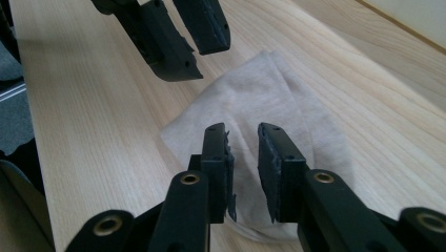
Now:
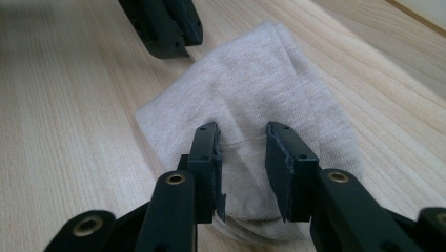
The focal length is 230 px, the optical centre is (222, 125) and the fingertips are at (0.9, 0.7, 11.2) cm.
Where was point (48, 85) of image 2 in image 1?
[88, 104]
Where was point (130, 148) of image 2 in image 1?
[166, 160]
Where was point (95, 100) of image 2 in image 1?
[130, 117]
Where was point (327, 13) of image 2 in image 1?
[334, 32]
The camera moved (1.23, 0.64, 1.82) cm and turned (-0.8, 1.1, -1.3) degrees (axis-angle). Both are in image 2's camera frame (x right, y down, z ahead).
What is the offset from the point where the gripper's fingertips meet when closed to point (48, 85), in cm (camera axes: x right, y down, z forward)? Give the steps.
In image 1: (88, 104)
Lens distortion: small
Corrected for the turn = (88, 104) rotated by (0.8, -1.1, 1.3) degrees = (82, 97)
Disparity in x = 82 − 48 = 34 px
Pixels from centre = 82 − 222 = -140 px
Depth = (focal length × move right − pixels from centre × move ahead) / disparity = (230 × 1.23 − (-140) × 1.82) / 34 = (282.9 − (-254.8)) / 34 = 537.7 / 34 = 15.8 cm
Right of the camera ≈ -12.1 cm
Down from the camera ≈ -2.8 cm
From the fingertips = (right, down, depth) − fingertips = (-12.1, -2.8, 15.8) − (0.9, 0.7, 11.2) = (-13.0, -3.5, 4.6) cm
Would closing now pinch that exact spot? no
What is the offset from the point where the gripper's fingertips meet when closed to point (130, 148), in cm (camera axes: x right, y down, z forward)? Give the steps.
In image 1: (166, 160)
Lens distortion: small
Corrected for the turn = (166, 160) rotated by (0.8, -1.1, 1.3) degrees = (161, 156)
Disparity in x = 161 − 130 = 31 px
Pixels from centre = 161 − 222 = -61 px
Depth = (focal length × move right − pixels from centre × move ahead) / disparity = (230 × 1.23 − (-61) × 1.82) / 31 = (282.9 − (-111.02)) / 31 = 393.92 / 31 = 12.7 cm
Right of the camera = (x − centre x) × depth / focal length = (130 − 222) × 12.7 / 230 = -5.1 cm
Down from the camera = (y − centre y) × depth / focal length = (148 − 125) × 12.7 / 230 = 1.3 cm
From the fingertips = (right, down, depth) − fingertips = (-5.1, 1.3, 12.7) − (0.9, 0.7, 11.2) = (-6.0, 0.6, 1.5) cm
Would closing now pinch that exact spot? no
